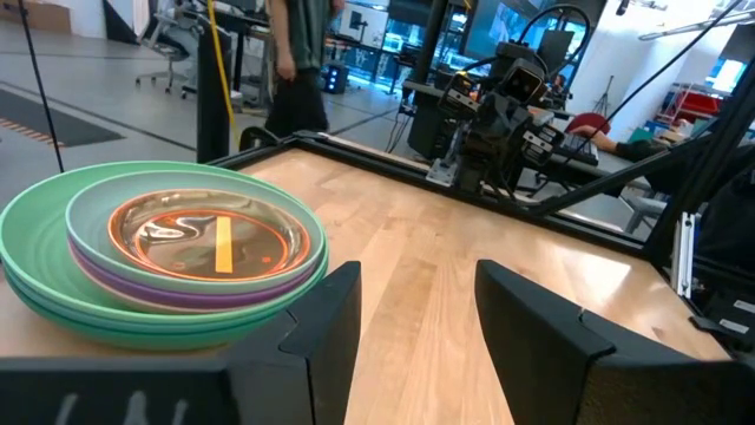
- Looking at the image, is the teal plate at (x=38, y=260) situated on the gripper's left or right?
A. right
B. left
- B
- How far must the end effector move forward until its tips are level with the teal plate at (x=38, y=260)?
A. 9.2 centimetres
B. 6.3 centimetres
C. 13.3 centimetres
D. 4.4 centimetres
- C
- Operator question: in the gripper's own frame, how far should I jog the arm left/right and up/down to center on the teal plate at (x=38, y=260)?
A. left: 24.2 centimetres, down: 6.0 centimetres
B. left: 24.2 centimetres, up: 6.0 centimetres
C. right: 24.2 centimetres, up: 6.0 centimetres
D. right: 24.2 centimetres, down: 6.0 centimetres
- A
